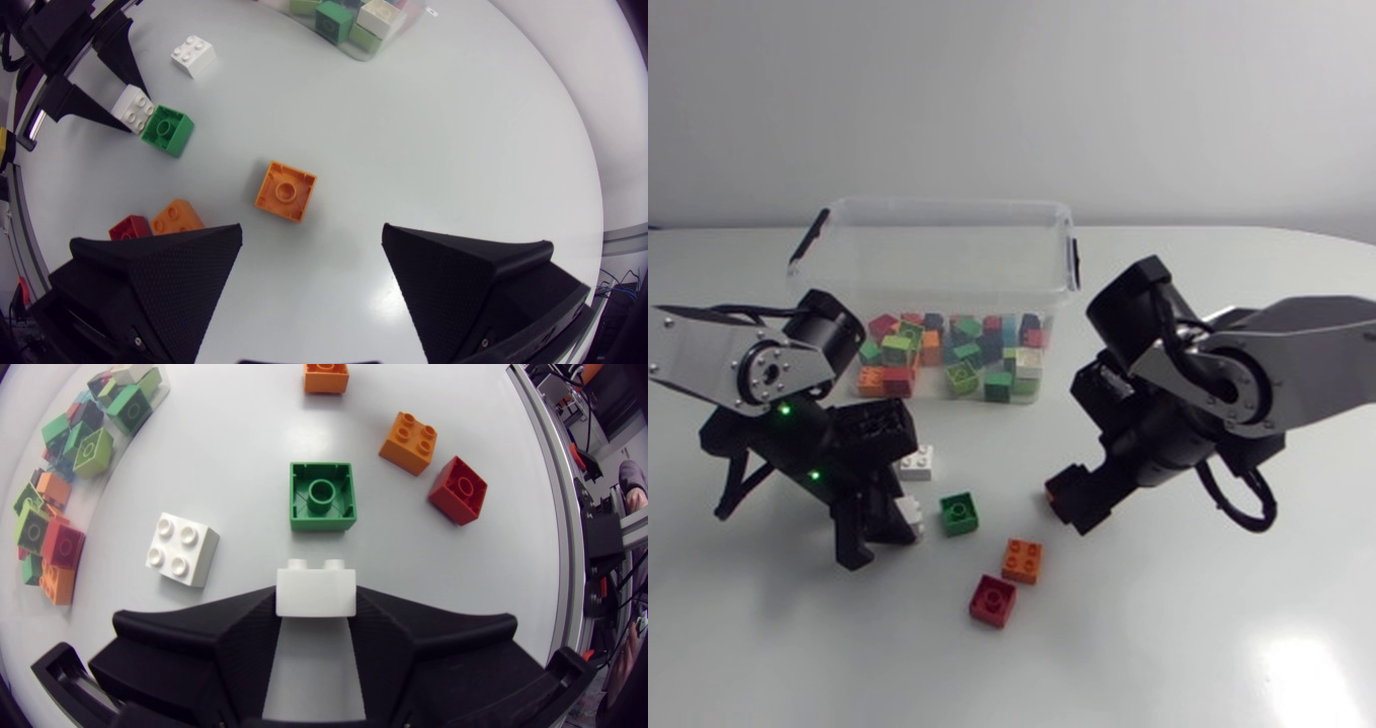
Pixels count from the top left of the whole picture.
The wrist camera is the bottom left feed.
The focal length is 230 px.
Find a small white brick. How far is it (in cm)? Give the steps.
Location: (316, 588)
Edge pixels: (277, 588), (356, 588)
Size in the image = 356 - 277 = 79 px
True size ~ 3.2 cm
Distance = focal length * true size / size in the image = 230 * 3.2 / 79 = 9.3 cm
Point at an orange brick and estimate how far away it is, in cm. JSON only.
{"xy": [409, 442], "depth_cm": 12.9}
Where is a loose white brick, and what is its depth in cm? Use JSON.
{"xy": [182, 549], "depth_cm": 10.1}
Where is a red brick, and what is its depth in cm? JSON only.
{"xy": [456, 489], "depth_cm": 12.4}
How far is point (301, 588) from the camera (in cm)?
9.0
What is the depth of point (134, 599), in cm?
10.8
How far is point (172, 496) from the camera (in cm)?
12.7
